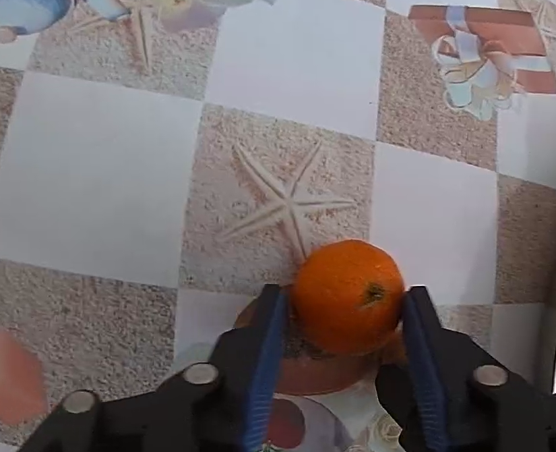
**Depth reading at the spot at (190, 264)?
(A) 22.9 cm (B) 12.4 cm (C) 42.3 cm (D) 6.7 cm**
(B) 12.4 cm

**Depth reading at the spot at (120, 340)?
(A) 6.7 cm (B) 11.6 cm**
(B) 11.6 cm

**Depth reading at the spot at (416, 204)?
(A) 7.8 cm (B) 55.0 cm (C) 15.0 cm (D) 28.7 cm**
(C) 15.0 cm

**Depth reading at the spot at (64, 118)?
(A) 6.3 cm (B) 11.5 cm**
(B) 11.5 cm

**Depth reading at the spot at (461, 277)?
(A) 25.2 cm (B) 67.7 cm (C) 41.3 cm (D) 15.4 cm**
(D) 15.4 cm

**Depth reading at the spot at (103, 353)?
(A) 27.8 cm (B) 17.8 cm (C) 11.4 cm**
(C) 11.4 cm

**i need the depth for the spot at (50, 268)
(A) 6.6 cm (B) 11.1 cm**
(B) 11.1 cm

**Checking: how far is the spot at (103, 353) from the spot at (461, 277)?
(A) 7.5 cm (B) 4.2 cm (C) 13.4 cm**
(C) 13.4 cm

